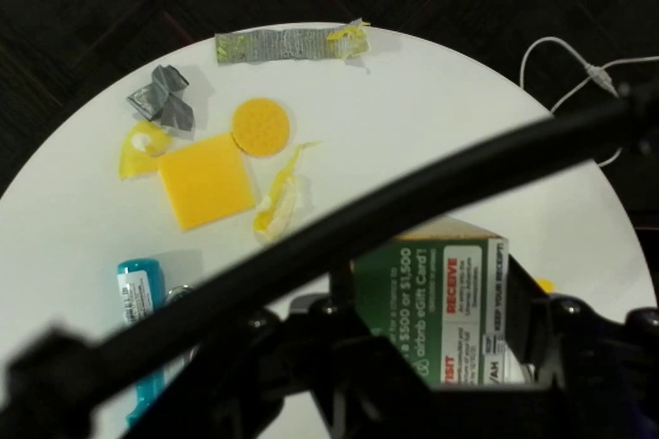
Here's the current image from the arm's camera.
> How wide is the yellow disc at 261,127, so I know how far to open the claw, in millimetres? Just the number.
47
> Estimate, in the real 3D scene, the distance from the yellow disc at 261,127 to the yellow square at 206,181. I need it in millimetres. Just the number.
63
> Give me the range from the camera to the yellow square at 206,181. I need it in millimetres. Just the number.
379
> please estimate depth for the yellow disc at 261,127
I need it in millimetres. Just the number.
383
